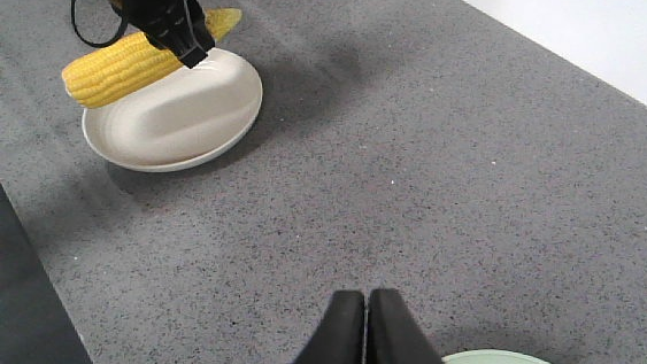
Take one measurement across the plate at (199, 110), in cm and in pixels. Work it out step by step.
Real span ≈ 17.9 cm
Endpoints: (103, 156), (260, 81)
Span in pixels = √((260 − 103)² + (156 − 81)²) = 174 px
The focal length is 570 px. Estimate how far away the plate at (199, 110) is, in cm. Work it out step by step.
Depth = focal length × real span ÷ span in pixels = 570 × 17.9 ÷ 174 = 58.6 cm
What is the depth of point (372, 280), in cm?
49.2
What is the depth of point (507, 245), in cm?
51.0
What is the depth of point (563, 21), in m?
0.644
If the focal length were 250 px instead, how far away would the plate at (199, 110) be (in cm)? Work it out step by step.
Depth = focal length × real span ÷ span in pixels = 250 × 17.9 ÷ 174 = 25.7 cm
